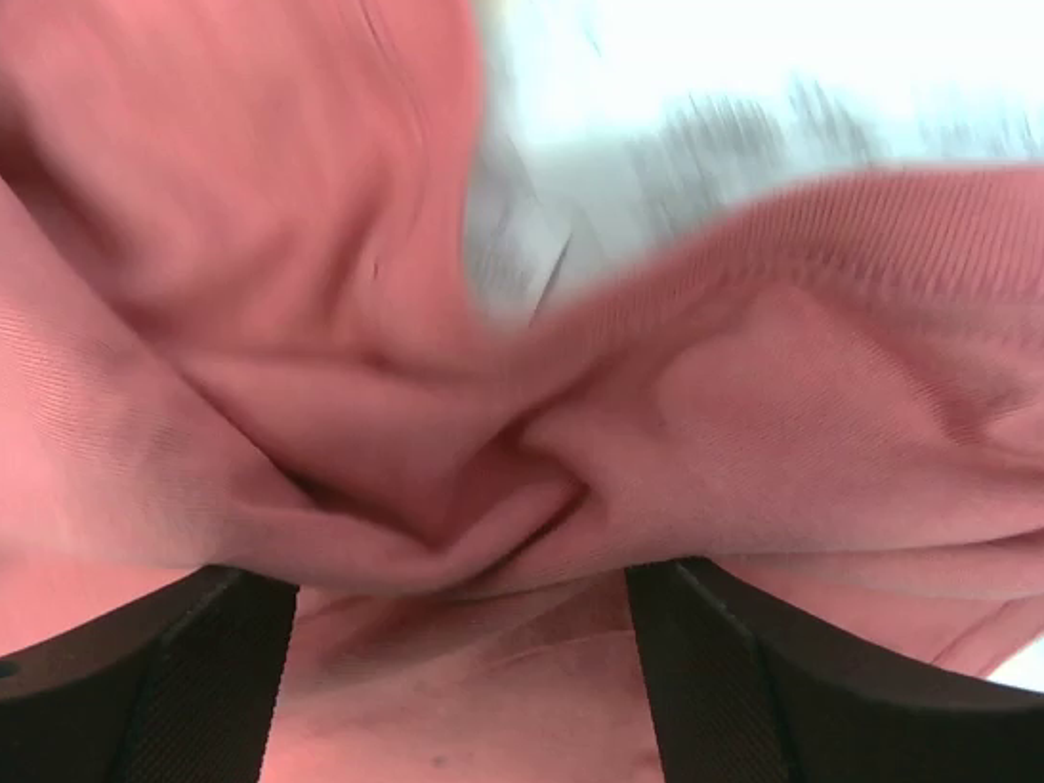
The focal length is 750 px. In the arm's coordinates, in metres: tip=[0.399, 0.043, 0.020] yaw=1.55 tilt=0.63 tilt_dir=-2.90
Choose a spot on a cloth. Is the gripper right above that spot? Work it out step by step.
Cloth: pixel (172, 331)
Going straight down, the gripper lands at: (461, 536)
Error right in the image ≈ -0.050 m
Error up in the image ≈ 0.041 m
Image right, in the arm's axes = (cos(yaw), sin(yaw)) = (cos(1.55), sin(1.55)) = (0.021, 1.000)
Image up, in the arm's axes = (-sin(yaw), cos(yaw)) = (-1.000, 0.021)
Move = error right * image right + error up * image up = -0.050 * (0.021, 1.000) + 0.041 * (-1.000, 0.021) = (-0.042, -0.049) m
Target = tip + move = (0.399, 0.043) + (-0.042, -0.049) = (0.357, -0.006) m
Distance to move = sqrt((-0.042)^2 + (-0.049)^2) = 0.065 m
Lined up (within 0.02 m)? 0.065 >= 0.02, so no
